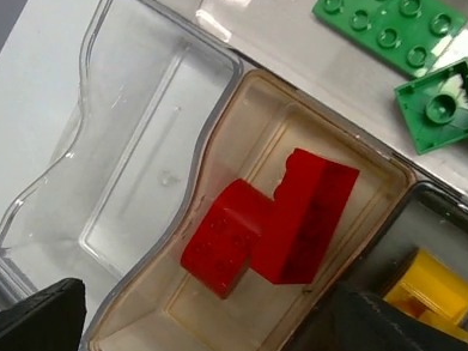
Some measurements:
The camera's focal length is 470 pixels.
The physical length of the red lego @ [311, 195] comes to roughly 6.3 cm.
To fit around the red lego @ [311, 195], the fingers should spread 3.5 cm.
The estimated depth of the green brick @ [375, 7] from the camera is 21.8 cm.
